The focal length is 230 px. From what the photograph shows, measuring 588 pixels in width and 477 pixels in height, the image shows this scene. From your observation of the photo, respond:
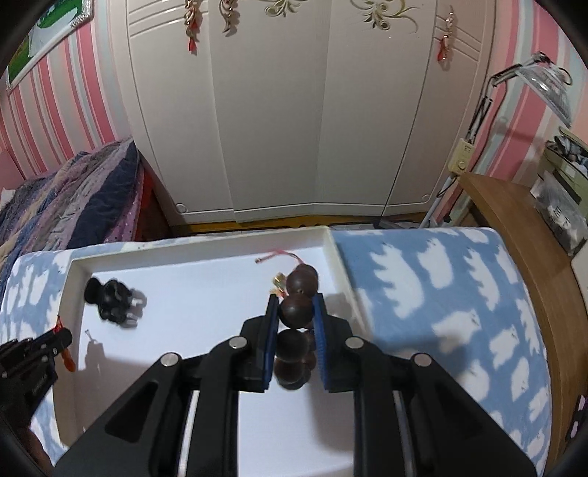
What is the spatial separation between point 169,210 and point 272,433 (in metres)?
1.144

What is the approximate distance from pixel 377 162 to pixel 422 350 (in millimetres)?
928

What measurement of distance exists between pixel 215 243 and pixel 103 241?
64.7 cm

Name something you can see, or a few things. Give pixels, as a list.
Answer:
- brown bead bracelet (297,312)

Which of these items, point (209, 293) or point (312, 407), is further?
point (209, 293)

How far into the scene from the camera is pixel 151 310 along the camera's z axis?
19.7 cm

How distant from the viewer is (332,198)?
1106 millimetres

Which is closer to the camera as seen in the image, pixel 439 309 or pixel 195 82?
pixel 439 309

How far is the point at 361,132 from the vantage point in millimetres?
827

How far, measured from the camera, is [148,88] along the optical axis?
0.561m

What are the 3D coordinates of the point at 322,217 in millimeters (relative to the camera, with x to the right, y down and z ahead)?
(150, -133, 1203)

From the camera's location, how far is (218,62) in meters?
0.553

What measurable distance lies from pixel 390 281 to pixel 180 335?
22.6 cm

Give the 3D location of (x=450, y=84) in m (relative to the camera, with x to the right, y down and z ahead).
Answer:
(0.661, -0.670, 0.609)

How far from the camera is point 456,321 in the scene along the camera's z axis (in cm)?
19.8

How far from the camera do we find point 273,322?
0.090m

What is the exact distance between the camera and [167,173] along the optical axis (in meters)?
0.872

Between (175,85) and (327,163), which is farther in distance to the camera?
(327,163)
